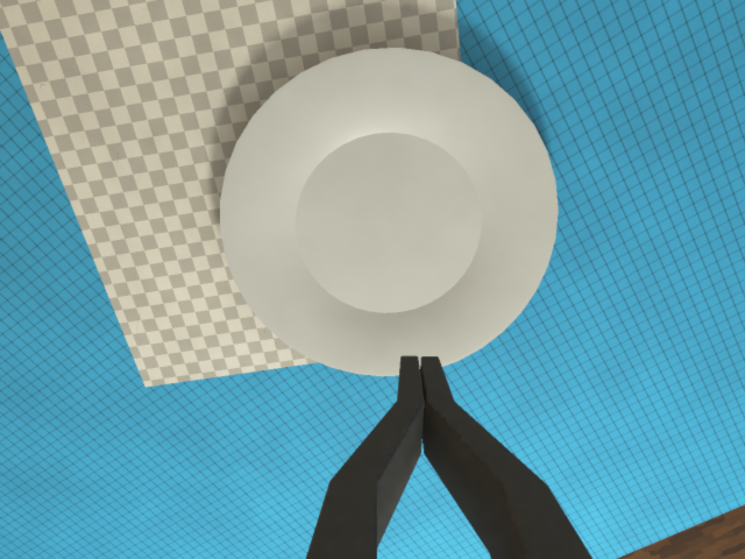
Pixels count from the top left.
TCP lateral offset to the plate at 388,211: left: 0.008 metres
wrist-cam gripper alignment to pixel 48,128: left: 0.216 metres, up: 0.071 metres
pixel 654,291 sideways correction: right: 0.180 metres
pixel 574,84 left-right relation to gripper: right
